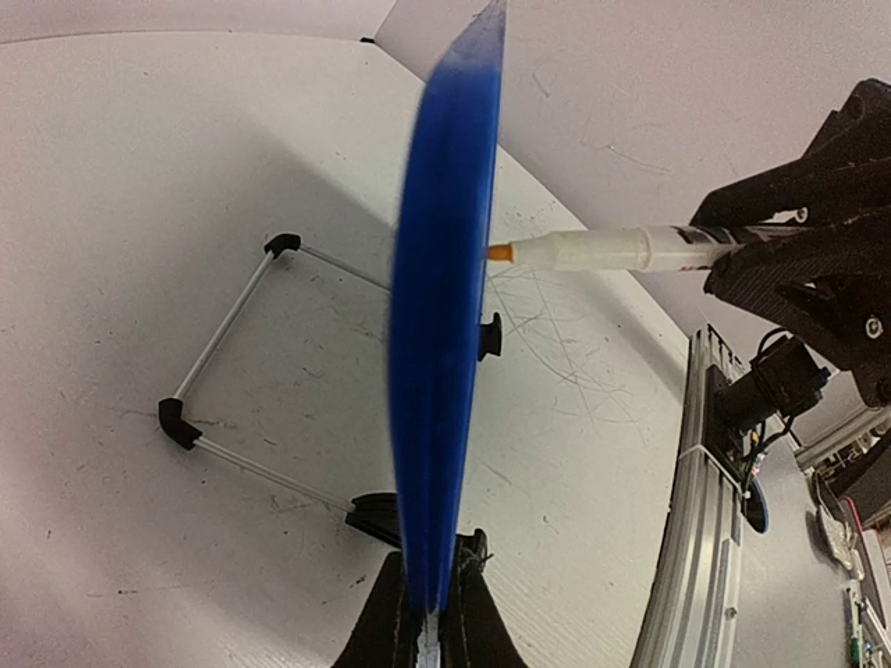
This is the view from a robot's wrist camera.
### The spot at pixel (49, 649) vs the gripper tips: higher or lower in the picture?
The spot at pixel (49, 649) is lower in the picture.

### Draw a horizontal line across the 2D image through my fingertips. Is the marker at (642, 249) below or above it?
The marker at (642, 249) appears above the fingertips in the 2D image.

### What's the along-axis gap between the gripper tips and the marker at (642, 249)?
About 2.7 centimetres along the axis.

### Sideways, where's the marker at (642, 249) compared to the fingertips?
Estimate: 4.3 centimetres to the right.

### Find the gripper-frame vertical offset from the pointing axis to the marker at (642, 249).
It's 6.2 centimetres up.

